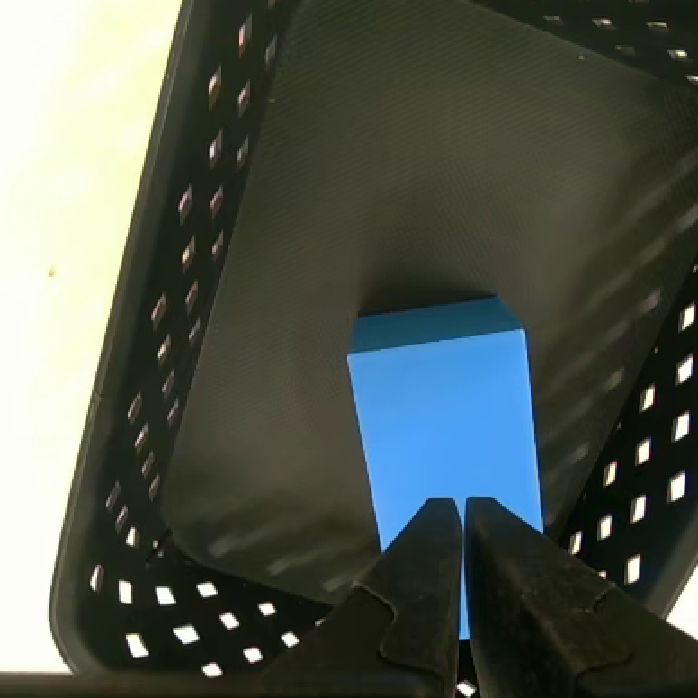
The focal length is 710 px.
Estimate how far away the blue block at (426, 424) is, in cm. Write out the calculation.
Physical size ≈ 3.9 cm
Edge pixels: (361, 433), (532, 411)
Size in the image = √((532 - 361)² + (433 - 411)²) = 172 px
Depth = focal length × physical size / size in the image = 710 × 3.9 / 172 = 16.1 cm
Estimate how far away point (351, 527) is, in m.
0.21
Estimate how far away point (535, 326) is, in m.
0.20
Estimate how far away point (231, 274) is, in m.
0.19
